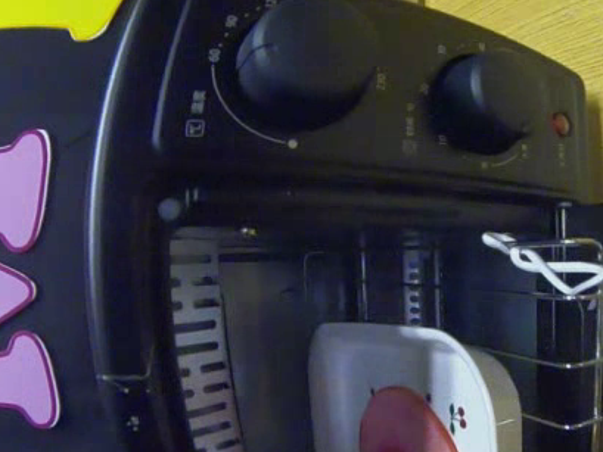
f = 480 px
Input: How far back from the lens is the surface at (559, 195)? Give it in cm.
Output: 15.7 cm
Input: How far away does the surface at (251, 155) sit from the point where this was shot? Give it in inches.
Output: 5.0 in
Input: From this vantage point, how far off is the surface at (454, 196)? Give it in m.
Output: 0.149 m
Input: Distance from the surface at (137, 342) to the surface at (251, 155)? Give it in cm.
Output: 6.2 cm
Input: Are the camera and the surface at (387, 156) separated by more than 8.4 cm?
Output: Yep
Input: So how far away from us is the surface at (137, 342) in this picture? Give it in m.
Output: 0.116 m
